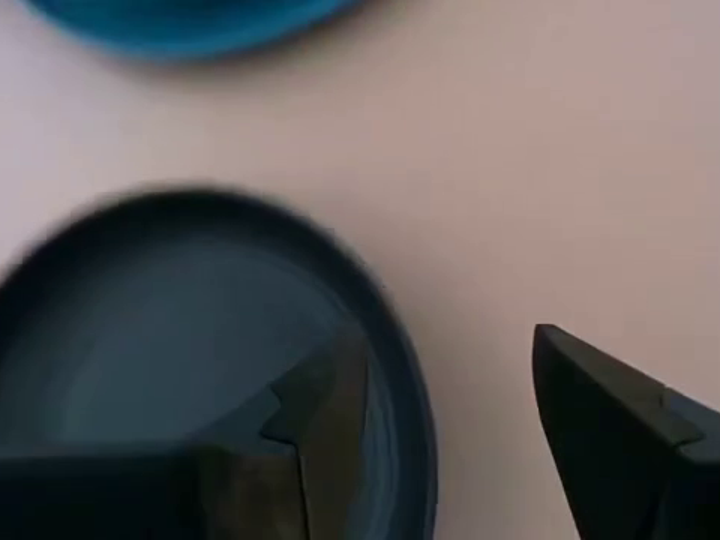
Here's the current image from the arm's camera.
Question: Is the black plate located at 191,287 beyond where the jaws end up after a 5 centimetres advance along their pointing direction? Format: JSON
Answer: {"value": true}

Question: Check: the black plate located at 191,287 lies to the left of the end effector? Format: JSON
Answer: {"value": true}

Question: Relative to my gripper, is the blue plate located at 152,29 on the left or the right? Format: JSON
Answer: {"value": "left"}

